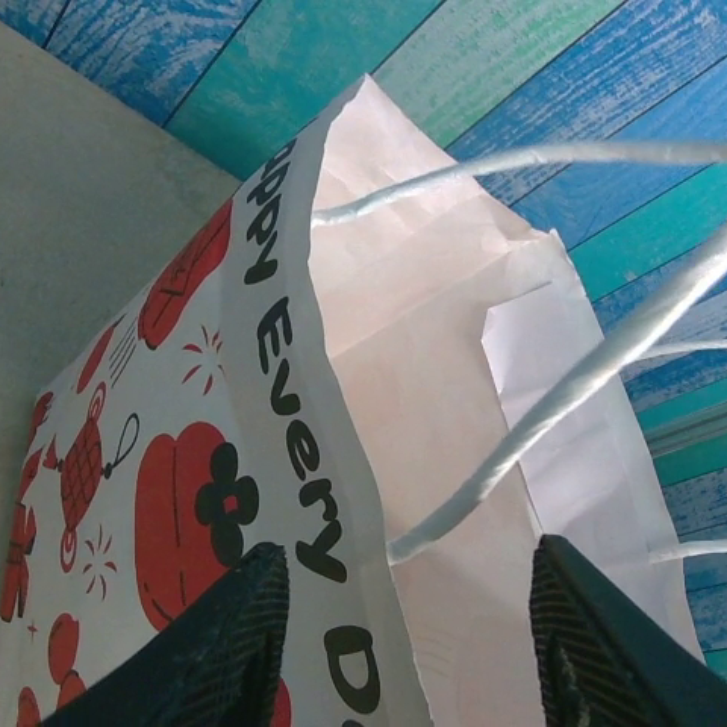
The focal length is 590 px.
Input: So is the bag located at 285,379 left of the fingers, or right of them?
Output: Left.
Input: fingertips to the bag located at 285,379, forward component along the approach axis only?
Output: 4 cm.
